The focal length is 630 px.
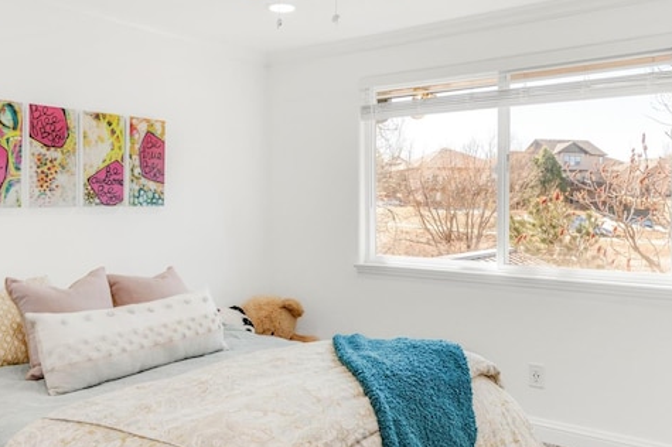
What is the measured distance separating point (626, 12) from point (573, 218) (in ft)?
3.53

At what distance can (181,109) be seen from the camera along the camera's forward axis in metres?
3.88

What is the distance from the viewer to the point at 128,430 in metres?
1.65

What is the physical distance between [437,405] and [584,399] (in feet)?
5.49

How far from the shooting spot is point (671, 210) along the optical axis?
324 centimetres

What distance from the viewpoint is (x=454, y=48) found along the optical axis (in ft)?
12.3

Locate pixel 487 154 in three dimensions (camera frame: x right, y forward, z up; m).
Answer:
(0.89, 3.77, 0.41)

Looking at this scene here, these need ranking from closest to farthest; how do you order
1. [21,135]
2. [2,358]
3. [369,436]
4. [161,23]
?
[369,436] → [2,358] → [21,135] → [161,23]

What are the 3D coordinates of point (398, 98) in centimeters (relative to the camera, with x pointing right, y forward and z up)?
(40, 407, 81)

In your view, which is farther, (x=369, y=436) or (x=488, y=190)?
(x=488, y=190)

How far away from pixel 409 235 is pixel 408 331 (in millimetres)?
620

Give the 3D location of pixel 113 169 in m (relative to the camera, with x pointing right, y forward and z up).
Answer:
(-1.24, 3.44, 0.31)

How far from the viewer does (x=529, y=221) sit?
3.62 metres

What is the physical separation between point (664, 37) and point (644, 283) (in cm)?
121

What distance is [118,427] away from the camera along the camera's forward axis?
1672 millimetres

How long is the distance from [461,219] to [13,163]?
2.53m

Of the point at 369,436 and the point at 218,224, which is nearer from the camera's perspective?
the point at 369,436

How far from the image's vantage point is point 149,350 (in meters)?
2.46

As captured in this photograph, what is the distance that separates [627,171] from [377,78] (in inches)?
61.4

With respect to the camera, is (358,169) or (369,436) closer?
(369,436)

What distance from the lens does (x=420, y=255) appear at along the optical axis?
13.3ft

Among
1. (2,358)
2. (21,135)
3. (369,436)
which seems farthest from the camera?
(21,135)

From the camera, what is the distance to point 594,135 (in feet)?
11.2
